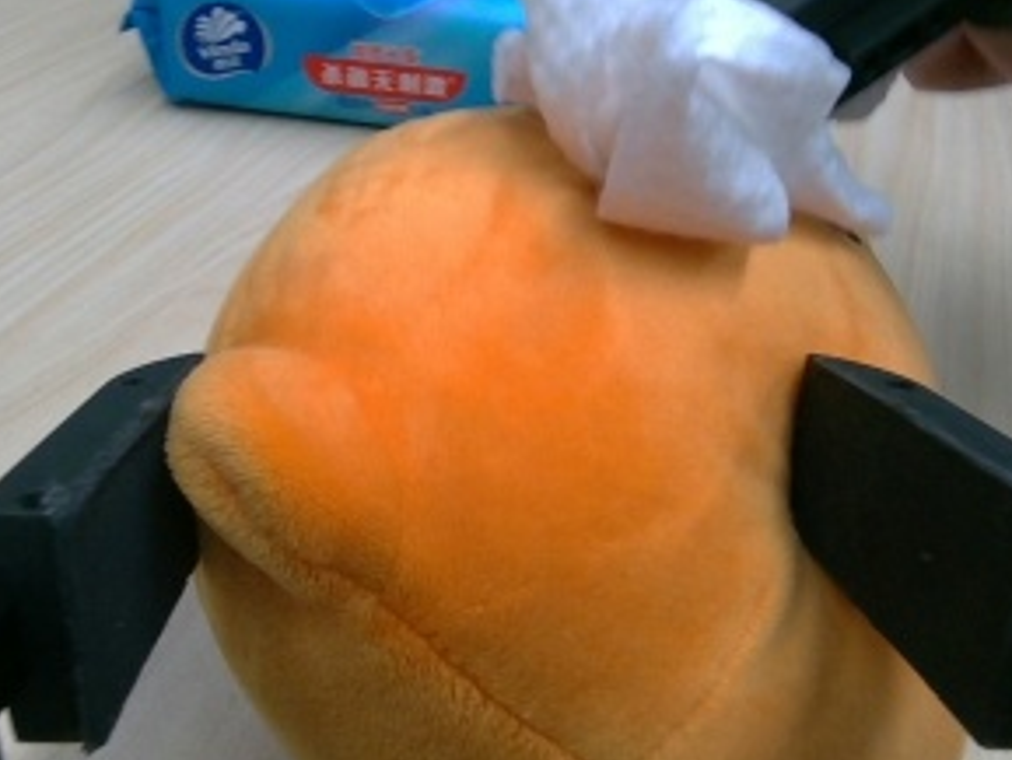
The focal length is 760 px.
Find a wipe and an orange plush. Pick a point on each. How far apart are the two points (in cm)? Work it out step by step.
Wipe: at (677, 82), depth ~ 8.1 cm
Orange plush: at (513, 583), depth ~ 7.2 cm
Offset across the image ~ 5.4 cm
Depth offset = 8.1 - 7.2 = 0.9 cm
Distance = sqrt(offset across the image**2 + depth offset**2) = sqrt(5.4**2 + 0.9**2) = 5.5 cm
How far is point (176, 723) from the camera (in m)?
0.142
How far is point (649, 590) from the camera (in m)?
0.074
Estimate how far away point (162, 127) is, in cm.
29.6
